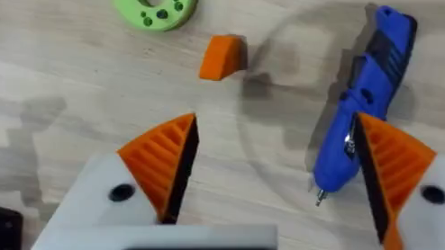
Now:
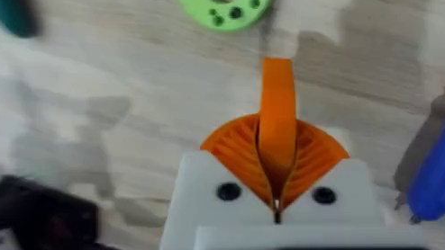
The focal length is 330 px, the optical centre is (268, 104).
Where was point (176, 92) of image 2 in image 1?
[110, 90]
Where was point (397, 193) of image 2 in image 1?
[308, 175]
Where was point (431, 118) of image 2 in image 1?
[328, 103]
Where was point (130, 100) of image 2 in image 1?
[65, 100]
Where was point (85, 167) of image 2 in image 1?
[13, 174]
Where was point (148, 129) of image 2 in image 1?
[81, 129]
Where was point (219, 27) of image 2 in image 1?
[148, 27]
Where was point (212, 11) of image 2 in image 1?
[143, 13]
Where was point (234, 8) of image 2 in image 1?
[161, 10]
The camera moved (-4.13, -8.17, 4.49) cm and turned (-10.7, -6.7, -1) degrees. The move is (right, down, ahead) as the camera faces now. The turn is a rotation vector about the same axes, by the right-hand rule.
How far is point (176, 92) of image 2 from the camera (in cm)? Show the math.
Same point in image 1: (110, 90)
Lens distortion: small
Without the rotation = (110, 90) rotated by (10.7, 6.7, 1) degrees = (153, 27)
Parallax in y = 27 - 92 = -65 px
Pixels from centre = 27 - 104 = -77 px
Depth = (focal length * move down - pixels from centre * move ahead) / parallax = (330 * (-8.17) - (-77) * 4.49) / (-65) = (-2696.1 - (-345.73)) / (-65) = -2350.37 / (-65) = 36.2 cm
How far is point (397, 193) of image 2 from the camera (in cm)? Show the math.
Same point in image 1: (308, 175)
Lens distortion: small
Without the rotation = (308, 175) rotated by (10.7, 6.7, 1) degrees = (346, 114)
Parallax in y = 114 - 193 = -79 px
Pixels from centre = 114 - 104 = 10 px
Depth = (focal length * move down - pixels from centre * move ahead) / parallax = (330 * (-8.17) - 10 * 4.49) / (-79) = (-2696.1 - 44.9) / (-79) = -2741 / (-79) = 34.7 cm
